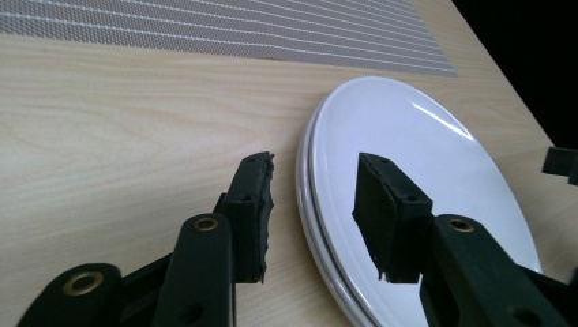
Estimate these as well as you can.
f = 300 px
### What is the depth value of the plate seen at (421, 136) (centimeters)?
about 25.8 cm

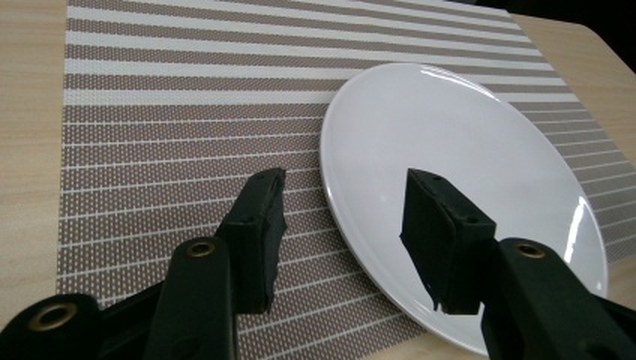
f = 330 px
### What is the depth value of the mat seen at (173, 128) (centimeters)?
about 17.8 cm

